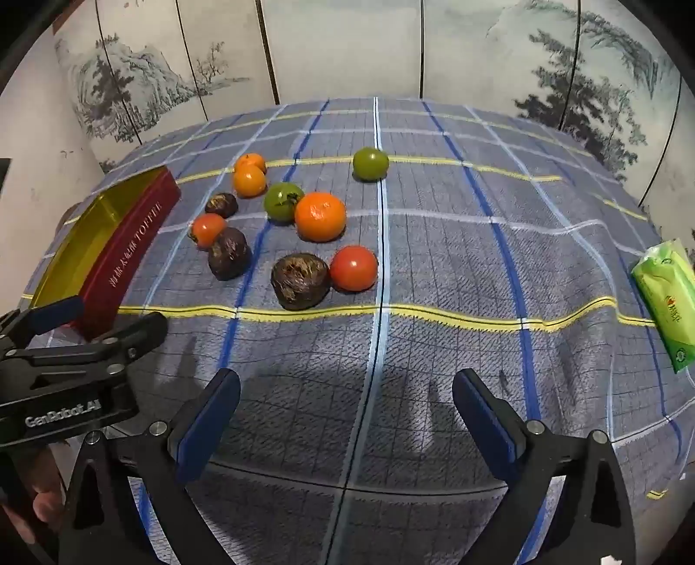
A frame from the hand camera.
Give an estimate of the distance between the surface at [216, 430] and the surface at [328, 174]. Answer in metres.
I get 0.271 metres.
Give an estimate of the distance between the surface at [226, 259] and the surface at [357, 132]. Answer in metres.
I get 0.293 metres.
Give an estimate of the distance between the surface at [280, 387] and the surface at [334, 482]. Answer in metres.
I get 0.065 metres.
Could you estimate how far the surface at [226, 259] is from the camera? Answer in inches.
It's 7.4 inches away.
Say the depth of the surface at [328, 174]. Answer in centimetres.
Somewhere near 27.8 centimetres.
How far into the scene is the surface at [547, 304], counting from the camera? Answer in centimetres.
Roughly 16.5 centimetres from the viewpoint.
